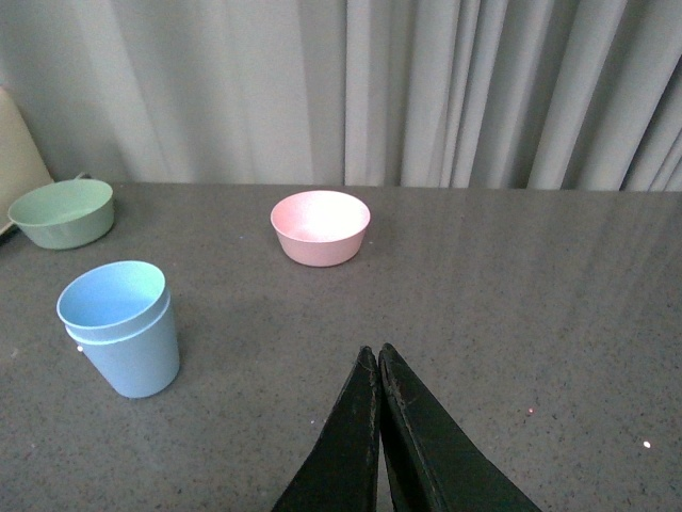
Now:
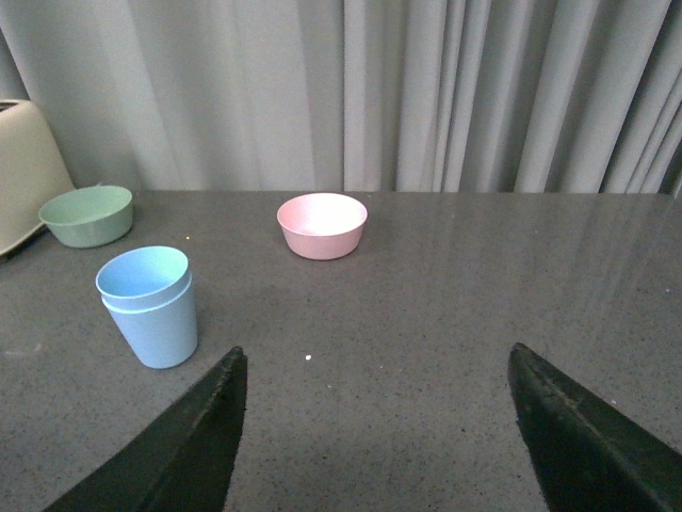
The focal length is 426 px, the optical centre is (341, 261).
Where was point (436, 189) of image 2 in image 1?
[444, 184]
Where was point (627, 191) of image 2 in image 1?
[651, 188]
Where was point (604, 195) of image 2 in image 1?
[626, 193]
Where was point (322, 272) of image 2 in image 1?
[320, 281]
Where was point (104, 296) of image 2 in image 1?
[68, 325]
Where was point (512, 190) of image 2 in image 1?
[526, 185]
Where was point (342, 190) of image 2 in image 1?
[343, 184]
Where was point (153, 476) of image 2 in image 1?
on the gripper
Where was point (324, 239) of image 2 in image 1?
[322, 245]
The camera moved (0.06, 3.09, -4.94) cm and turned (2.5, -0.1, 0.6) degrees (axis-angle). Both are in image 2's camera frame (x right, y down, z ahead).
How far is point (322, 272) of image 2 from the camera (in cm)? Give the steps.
Same point in image 1: (320, 281)
Lens distortion: small
With the camera's turn undone = (320, 281) rotated by (-2.5, 0.1, -0.6) degrees = (321, 300)
Parallax in y = 300 - 272 = 28 px
Pixels from centre = 300 - 261 = 39 px
Depth = (focal length * move down - pixels from centre * move ahead) / parallax = (426 * 3.09 - 39 * (-4.94)) / 28 = (1316.34 - (-192.66)) / 28 = 1509 / 28 = 53.9 cm
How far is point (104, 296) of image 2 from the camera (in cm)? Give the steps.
Same point in image 1: (68, 325)
Lens distortion: small
With the camera's turn undone = (68, 325) rotated by (-2.5, 0.1, -0.6) degrees = (68, 347)
Parallax in y = 347 - 296 = 51 px
Pixels from centre = 347 - 261 = 86 px
Depth = (focal length * move down - pixels from centre * move ahead) / parallax = (426 * 3.09 - 86 * (-4.94)) / 51 = (1316.34 - (-424.84)) / 51 = 1741.18 / 51 = 34.1 cm
